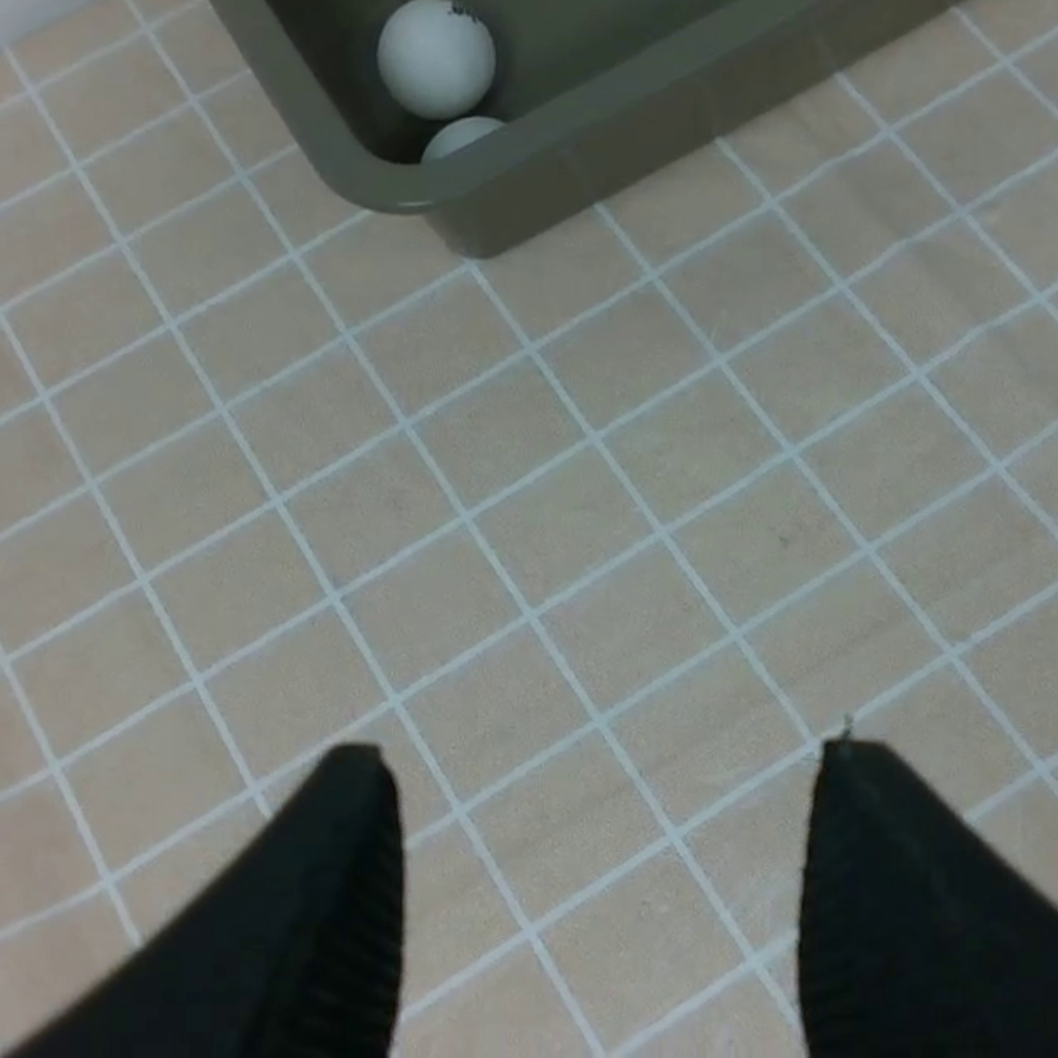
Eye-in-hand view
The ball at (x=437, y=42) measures 4.0cm across.
